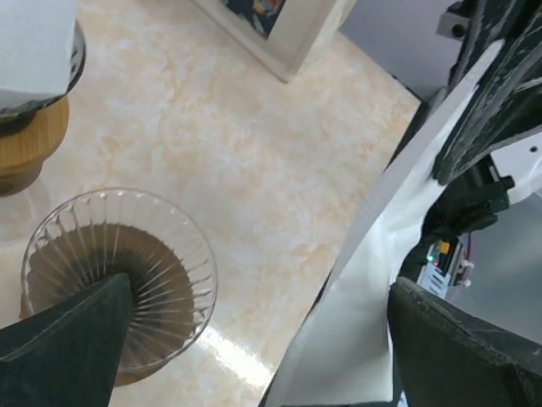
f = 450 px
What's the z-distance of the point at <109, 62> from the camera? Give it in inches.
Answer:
20.1 inches
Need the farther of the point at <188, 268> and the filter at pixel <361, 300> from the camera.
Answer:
The point at <188, 268>
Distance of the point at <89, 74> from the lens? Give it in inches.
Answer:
19.4 inches
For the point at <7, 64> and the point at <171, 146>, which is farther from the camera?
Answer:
The point at <171, 146>
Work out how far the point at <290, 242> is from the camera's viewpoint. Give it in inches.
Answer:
20.1 inches
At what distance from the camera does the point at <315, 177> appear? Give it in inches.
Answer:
22.5 inches
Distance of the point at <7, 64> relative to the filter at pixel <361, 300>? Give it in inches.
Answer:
7.5 inches
